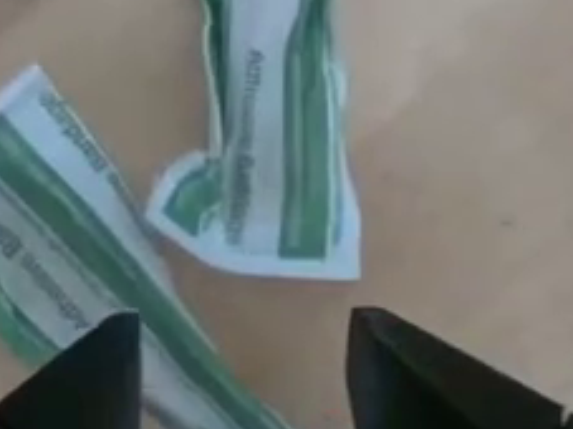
the surface at x=331, y=195 distance from lens ... 13 cm
camera-to-surface at x=208, y=344 distance ... 12 cm
extra depth of the surface at x=521, y=157 over the surface at x=458, y=377 ... 5 cm
measured depth of the surface at x=538, y=399 ... 8 cm
camera range to the surface at x=76, y=399 ... 7 cm
the surface at x=528, y=379 depth from viewpoint ... 14 cm
line length the surface at x=538, y=399 to the surface at x=521, y=157 ... 6 cm
